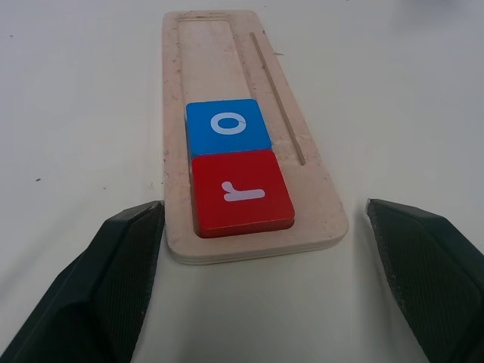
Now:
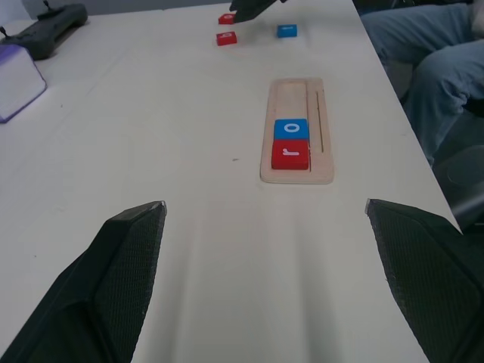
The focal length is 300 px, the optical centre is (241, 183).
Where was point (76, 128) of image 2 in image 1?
out of view
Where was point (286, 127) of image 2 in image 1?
moved
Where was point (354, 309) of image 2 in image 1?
out of view
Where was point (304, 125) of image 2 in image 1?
moved
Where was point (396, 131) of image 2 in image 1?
out of view
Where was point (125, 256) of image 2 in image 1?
on the gripper
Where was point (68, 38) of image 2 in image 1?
out of view
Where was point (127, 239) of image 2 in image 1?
on the gripper
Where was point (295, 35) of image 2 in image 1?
out of view
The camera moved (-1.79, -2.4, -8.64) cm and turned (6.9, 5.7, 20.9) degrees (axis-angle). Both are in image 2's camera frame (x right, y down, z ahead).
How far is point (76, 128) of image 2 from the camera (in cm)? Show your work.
Same point in image 1: out of view, so can't triangulate
Depth ≈ 31.9 cm
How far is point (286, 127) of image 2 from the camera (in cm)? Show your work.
Same point in image 1: it moved, so can't triangulate
Depth ≈ 26.4 cm
